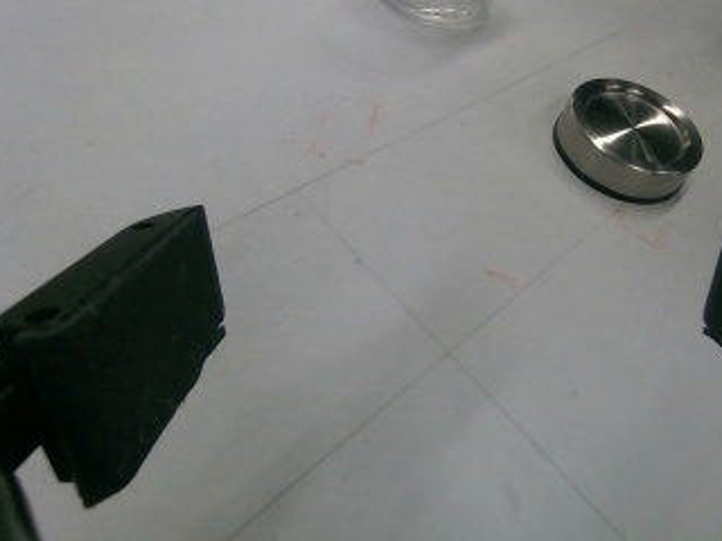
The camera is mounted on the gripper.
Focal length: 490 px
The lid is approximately 6.7 centimetres in width.
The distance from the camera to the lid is 24.3 centimetres.
